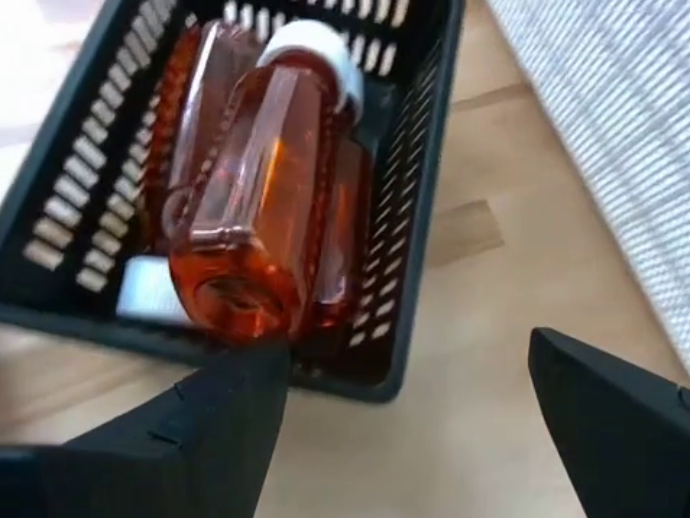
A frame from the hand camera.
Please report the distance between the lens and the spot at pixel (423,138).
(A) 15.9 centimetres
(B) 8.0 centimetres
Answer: A
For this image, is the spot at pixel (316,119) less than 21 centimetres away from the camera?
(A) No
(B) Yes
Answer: B
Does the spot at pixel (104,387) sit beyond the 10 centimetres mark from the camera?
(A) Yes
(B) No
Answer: A
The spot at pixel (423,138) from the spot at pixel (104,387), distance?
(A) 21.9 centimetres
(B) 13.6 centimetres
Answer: B
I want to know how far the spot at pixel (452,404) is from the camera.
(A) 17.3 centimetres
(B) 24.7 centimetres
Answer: A
